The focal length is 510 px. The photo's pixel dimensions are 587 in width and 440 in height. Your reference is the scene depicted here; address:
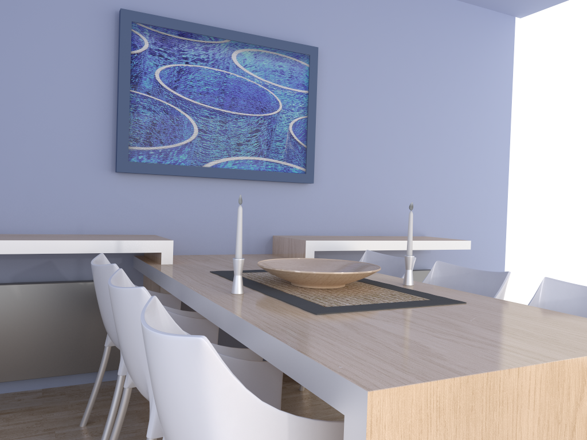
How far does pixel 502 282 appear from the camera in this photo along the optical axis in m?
2.13

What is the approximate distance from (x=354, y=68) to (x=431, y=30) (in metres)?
0.79

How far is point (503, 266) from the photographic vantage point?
4322 millimetres

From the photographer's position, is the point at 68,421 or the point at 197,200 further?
the point at 197,200

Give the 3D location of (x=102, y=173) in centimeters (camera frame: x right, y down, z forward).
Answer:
(-107, -26, 286)

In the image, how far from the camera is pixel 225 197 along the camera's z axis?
3188 mm

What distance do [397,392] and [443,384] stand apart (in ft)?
0.35

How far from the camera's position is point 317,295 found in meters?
1.78

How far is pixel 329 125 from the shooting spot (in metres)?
3.51

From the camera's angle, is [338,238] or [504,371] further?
[338,238]

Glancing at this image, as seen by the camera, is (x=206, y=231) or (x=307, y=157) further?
(x=307, y=157)

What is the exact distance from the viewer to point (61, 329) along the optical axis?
2715mm

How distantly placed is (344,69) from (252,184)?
1070 millimetres

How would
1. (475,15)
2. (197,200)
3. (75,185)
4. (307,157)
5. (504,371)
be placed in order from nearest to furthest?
(504,371)
(75,185)
(197,200)
(307,157)
(475,15)

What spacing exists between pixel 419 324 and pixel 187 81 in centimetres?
217

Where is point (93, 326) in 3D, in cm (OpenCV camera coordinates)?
(-110, 58, 279)

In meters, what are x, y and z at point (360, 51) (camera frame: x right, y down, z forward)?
(0.48, -1.19, 3.60)

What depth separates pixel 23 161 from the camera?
8.78 ft

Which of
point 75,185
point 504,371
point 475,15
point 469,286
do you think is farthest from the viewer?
point 475,15

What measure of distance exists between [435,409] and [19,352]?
2.41 metres

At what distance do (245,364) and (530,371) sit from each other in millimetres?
721

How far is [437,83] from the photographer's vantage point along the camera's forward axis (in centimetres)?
393

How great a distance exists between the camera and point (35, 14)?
268 centimetres
